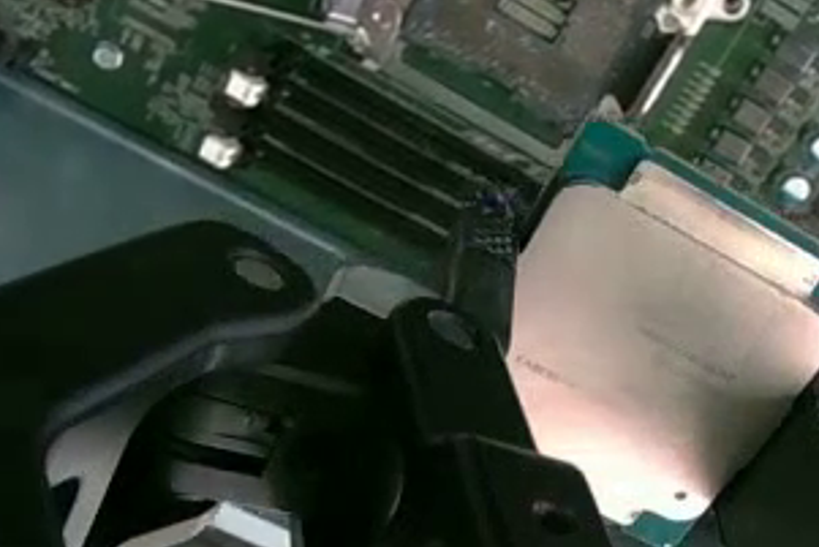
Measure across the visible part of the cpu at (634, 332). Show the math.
Physical size ≈ 4.2 cm
Endpoints: (518, 261), (780, 422)
Size in the image = √((780 − 518)² + (422 − 261)²) = 308 px
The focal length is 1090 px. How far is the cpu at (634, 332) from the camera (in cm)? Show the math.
Distance from the camera = focal length × physical size / size in the image = 1090 × 4.2 / 308 = 14.9 cm
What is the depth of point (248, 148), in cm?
31.3
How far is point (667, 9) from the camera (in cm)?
29.7
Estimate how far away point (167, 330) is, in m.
0.092
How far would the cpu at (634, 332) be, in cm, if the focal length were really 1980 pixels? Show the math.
Distance from the camera = focal length × physical size / size in the image = 1980 × 4.2 / 308 = 27.0 cm
